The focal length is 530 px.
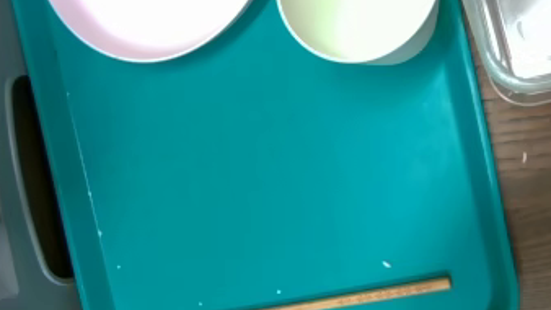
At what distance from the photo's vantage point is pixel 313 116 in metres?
0.34

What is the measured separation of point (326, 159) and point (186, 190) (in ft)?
0.35

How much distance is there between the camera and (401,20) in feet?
0.77

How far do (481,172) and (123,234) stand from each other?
0.850 ft

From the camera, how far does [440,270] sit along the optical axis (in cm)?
30.8

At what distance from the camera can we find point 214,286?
0.38 m

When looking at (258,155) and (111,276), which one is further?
(111,276)

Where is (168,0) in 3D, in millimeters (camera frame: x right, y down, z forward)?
(-69, -103, 376)

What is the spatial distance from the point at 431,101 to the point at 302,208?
0.349ft

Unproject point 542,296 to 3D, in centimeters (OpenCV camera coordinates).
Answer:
(15.5, 8.2, 28.5)

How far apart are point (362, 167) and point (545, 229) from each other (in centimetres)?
11.5

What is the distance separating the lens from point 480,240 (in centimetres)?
29.7

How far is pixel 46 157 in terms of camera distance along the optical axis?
16.38 inches

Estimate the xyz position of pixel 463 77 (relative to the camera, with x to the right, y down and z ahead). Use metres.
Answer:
(0.107, -0.044, 0.291)

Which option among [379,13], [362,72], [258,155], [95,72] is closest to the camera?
[379,13]

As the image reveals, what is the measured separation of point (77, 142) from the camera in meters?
0.42

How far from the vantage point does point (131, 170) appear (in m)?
0.40

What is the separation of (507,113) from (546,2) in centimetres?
6.4

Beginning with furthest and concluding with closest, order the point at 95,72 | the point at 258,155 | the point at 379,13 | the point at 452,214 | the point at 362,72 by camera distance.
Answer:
1. the point at 95,72
2. the point at 258,155
3. the point at 362,72
4. the point at 452,214
5. the point at 379,13

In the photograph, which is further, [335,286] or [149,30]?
[149,30]

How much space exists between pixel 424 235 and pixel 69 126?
0.27 metres

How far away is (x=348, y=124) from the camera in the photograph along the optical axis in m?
0.33

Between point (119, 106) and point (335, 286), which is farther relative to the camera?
point (119, 106)
